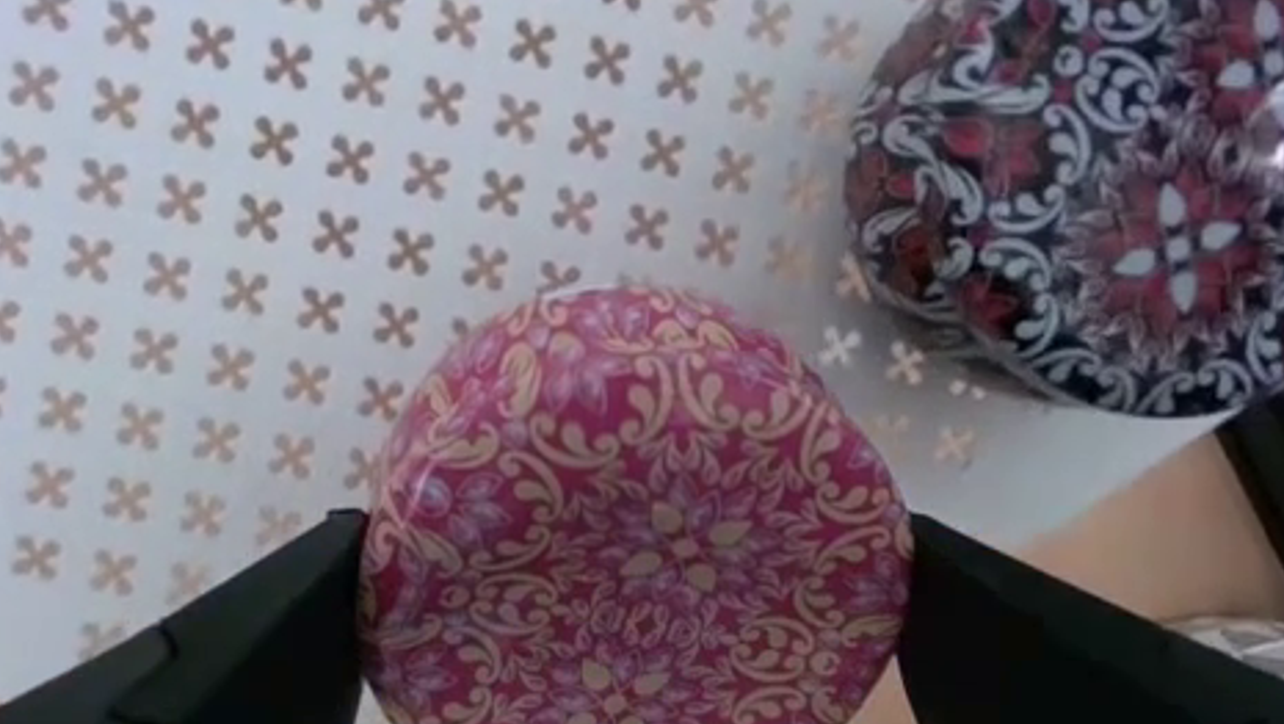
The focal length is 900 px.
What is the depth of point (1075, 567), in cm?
31.6
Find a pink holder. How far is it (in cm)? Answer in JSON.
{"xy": [633, 551], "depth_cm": 8.6}
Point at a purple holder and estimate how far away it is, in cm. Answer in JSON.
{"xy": [1139, 145], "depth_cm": 9.7}
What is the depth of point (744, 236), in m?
0.138
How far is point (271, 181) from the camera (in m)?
0.131
